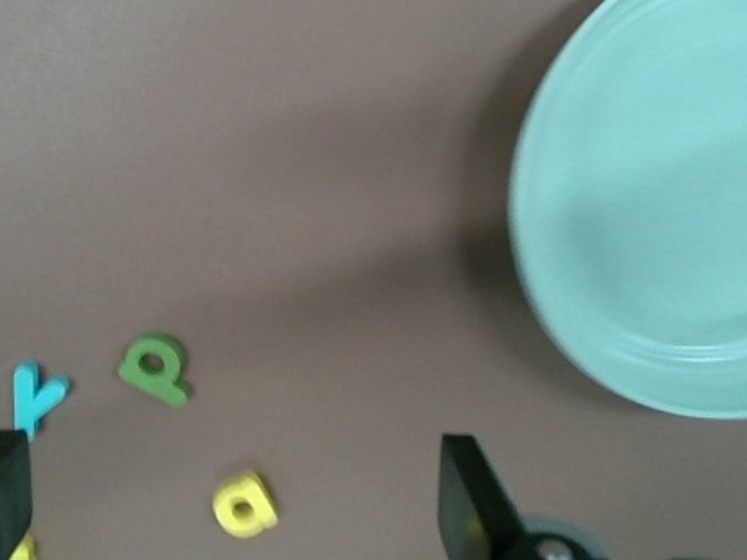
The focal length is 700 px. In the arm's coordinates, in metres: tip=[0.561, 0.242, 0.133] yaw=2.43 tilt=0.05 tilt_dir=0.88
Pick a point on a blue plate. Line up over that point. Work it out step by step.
Blue plate: pixel (684, 177)
Spot straight below the gripper: (258, 282)
Offset right in the image ≈ 0.180 m
Offset up in the image ≈ 0.043 m
Image right, in the arm's axes = (cos(yaw), sin(yaw)) = (cos(2.43), sin(2.43)) = (-0.757, 0.653)
Image up, in the arm's axes = (-sin(yaw), cos(yaw)) = (-0.653, -0.757)
Move = offset right × image right + offset up × image up = 0.180 × (-0.757, 0.653) + 0.043 × (-0.653, -0.757) = (-0.164, 0.085) m
Goal = tip + move = (0.561, 0.242) + (-0.164, 0.085) = (0.397, 0.327) m
Distance to move = √((-0.164)² + 0.085²) = 0.185 m
Lined up before the move (within 0.02 m)? 0.185 ≥ 0.02, so no
